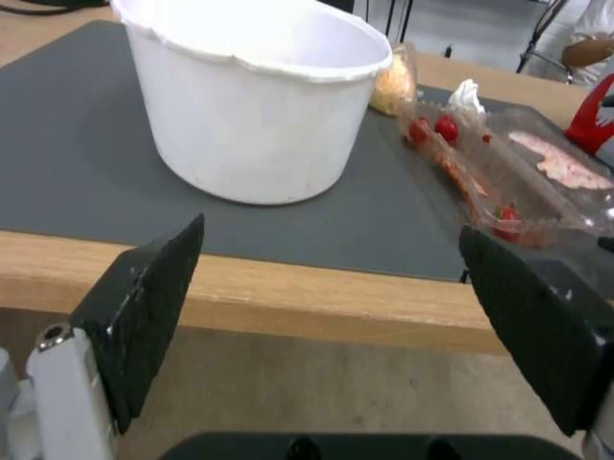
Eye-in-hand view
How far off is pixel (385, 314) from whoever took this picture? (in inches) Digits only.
8.2
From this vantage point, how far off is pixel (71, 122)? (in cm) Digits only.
28.3
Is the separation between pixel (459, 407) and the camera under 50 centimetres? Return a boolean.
False
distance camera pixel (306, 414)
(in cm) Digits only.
100.4
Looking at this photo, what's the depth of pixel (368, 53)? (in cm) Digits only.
29.5
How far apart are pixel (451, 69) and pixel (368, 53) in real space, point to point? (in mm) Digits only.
509
